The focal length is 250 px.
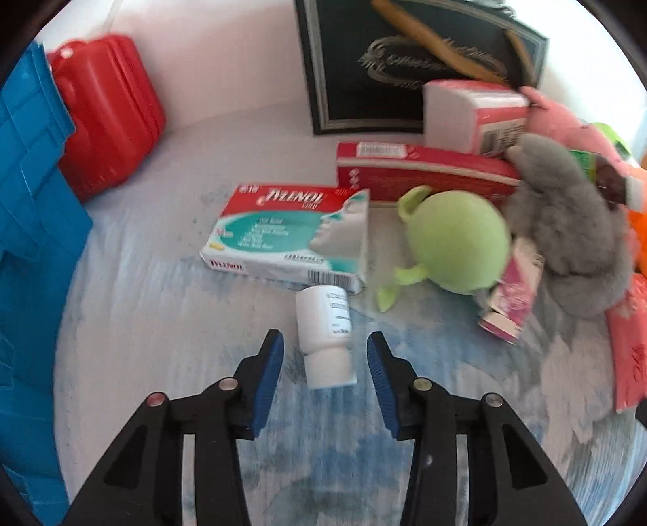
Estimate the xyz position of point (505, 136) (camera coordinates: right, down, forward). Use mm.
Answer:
(158, -117, 145)

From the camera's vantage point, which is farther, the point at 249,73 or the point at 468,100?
the point at 249,73

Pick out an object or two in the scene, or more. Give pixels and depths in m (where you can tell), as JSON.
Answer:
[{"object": "grey furry plush", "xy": [566, 242]}, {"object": "pale floral cloth", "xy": [161, 323], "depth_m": 0.147}, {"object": "small pink carton", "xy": [511, 299], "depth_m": 0.117}, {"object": "small white plastic pill bottle", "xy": [325, 336], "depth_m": 0.115}]

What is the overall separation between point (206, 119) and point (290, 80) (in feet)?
0.477

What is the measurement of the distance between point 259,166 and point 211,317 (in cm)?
15.0

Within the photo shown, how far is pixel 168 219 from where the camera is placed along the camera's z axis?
19.9cm

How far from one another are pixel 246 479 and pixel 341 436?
60 millimetres

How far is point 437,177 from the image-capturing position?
14.5 centimetres

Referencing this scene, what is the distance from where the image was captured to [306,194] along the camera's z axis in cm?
16.8

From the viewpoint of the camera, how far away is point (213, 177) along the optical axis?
0.221m

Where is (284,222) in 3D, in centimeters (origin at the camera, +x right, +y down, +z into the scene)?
(-2.4, -3.2, 15.7)

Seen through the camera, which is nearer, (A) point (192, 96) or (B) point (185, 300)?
(B) point (185, 300)

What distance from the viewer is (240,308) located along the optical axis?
0.491ft

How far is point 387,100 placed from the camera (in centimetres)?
19.9

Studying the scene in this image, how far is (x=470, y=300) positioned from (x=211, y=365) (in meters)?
0.166

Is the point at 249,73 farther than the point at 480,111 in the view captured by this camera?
Yes

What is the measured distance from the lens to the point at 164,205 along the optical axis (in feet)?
0.690

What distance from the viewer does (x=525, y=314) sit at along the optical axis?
0.366 ft
